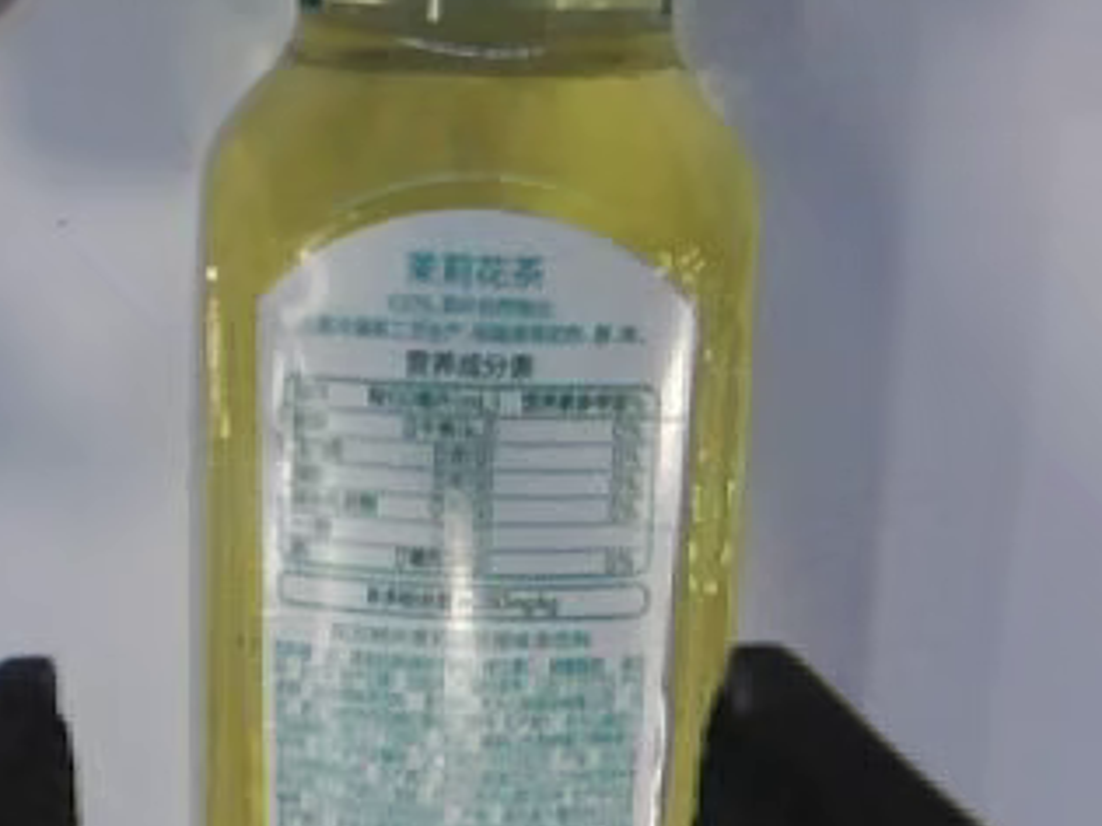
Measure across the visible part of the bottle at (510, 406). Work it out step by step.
Actual size ≈ 5.6 cm
Edge pixels: (204, 405), (746, 407)
Size in the image = √((746 - 204)² + (407 - 405)²) = 542 px
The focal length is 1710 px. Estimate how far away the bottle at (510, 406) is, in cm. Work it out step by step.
Depth = focal length × actual size / size in the image = 1710 × 5.6 / 542 = 17.7 cm
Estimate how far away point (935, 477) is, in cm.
23.2
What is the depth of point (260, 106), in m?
0.183
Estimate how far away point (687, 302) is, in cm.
16.8
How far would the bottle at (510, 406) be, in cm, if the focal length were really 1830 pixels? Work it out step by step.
Depth = focal length × actual size / size in the image = 1830 × 5.6 / 542 = 18.9 cm
